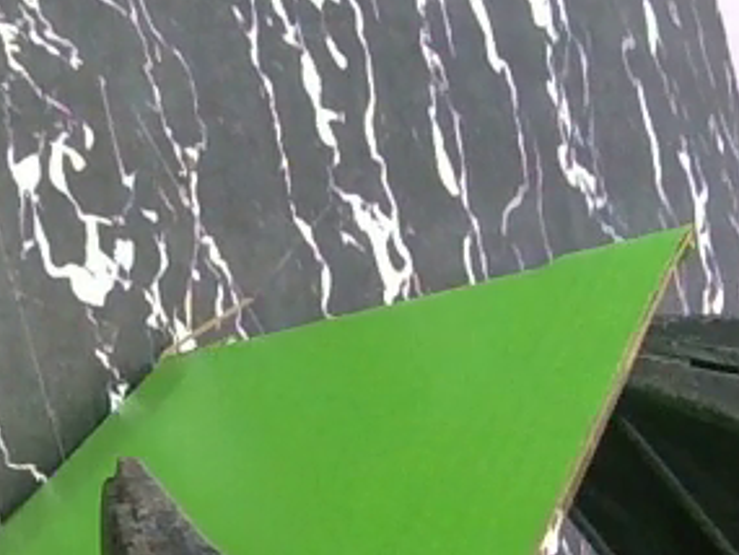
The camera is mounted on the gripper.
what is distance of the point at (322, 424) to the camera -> ~18.9 cm.
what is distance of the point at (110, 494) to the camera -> ~12.4 cm.
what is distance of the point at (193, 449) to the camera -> ~21.0 cm.
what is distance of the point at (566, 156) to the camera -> ~50.7 cm.
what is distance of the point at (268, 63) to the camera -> ~34.6 cm.
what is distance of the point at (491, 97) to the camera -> ~46.1 cm.
